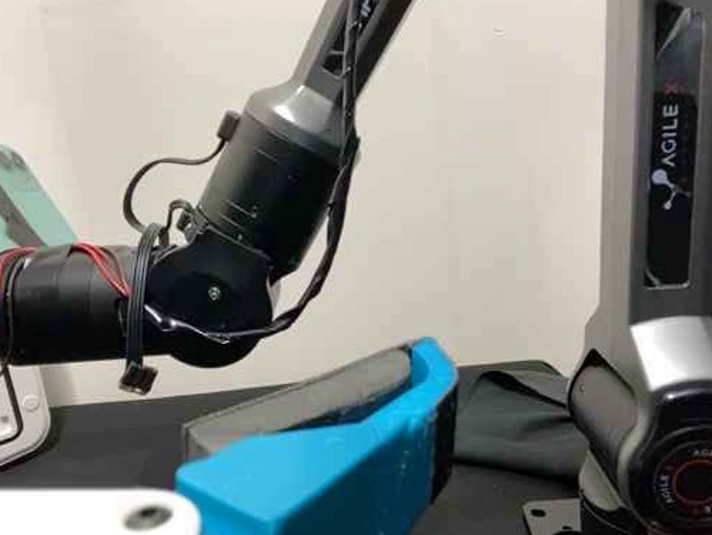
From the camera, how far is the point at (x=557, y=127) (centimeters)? Approximately 72.2 centimeters.
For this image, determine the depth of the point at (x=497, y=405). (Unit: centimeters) Approximately 63.5 centimeters.
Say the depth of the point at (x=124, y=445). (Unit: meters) The camera is 0.647 meters from the point at (x=124, y=445).
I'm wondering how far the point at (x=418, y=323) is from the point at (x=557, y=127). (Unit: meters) approx 0.266 meters
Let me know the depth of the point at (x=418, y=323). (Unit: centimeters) The depth is 75.2 centimeters.
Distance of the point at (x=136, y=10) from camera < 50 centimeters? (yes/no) No.
